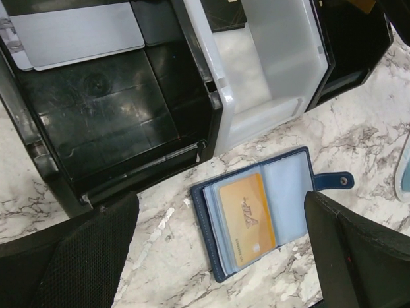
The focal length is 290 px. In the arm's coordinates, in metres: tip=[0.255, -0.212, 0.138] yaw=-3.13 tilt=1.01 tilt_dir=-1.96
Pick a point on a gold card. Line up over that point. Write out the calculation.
Gold card: at (248, 214)
Where the gripper would land: (152, 184)
Gap right in the image ≈ 0.098 m
Gap up in the image ≈ -0.034 m
Image right, in the arm's axes = (cos(yaw), sin(yaw)) = (cos(-3.13), sin(-3.13)) = (-1.000, -0.012)
Image up, in the arm's axes = (-sin(yaw), cos(yaw)) = (0.012, -1.000)
Move = gap right * image right + gap up * image up = 0.098 * (-1.000, -0.012) + (-0.034) * (0.012, -1.000) = (-0.098, 0.033) m
New position = tip + move = (0.255, -0.212) + (-0.098, 0.033) = (0.157, -0.179) m
Distance to move = sqrt((-0.098)^2 + 0.033^2) = 0.103 m
Lined up before the move (within 0.02 m)? 0.103 >= 0.02, so no
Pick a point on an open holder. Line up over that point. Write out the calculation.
Open holder: at (292, 175)
Where the gripper would land: (152, 184)
Gap right in the image ≈ 0.158 m
Gap up in the image ≈ 0.006 m
Image right, in the arm's axes = (cos(yaw), sin(yaw)) = (cos(-3.13), sin(-3.13)) = (-1.000, -0.012)
Image up, in the arm's axes = (-sin(yaw), cos(yaw)) = (0.012, -1.000)
Move = gap right * image right + gap up * image up = 0.158 * (-1.000, -0.012) + 0.006 * (0.012, -1.000) = (-0.158, -0.008) m
New position = tip + move = (0.255, -0.212) + (-0.158, -0.008) = (0.097, -0.220) m
Distance to move = sqrt((-0.158)^2 + (-0.008)^2) = 0.158 m
Lined up before the move (within 0.02 m)? 0.158 >= 0.02, so no
